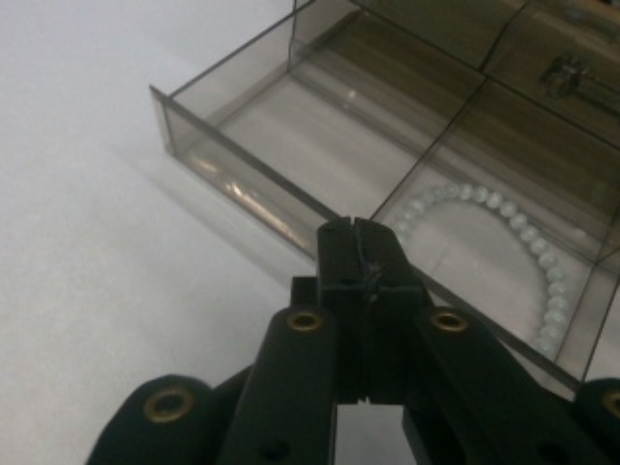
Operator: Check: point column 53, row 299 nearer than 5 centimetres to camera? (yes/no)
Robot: no
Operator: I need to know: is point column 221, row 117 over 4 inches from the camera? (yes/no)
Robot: yes
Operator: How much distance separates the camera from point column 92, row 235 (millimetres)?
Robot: Its depth is about 136 millimetres.
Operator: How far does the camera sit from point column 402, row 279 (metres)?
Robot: 0.078 metres from the camera.
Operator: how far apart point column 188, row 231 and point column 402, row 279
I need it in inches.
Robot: They're about 3.4 inches apart.
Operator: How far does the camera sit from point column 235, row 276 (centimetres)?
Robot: The camera is 13.5 centimetres from point column 235, row 276.
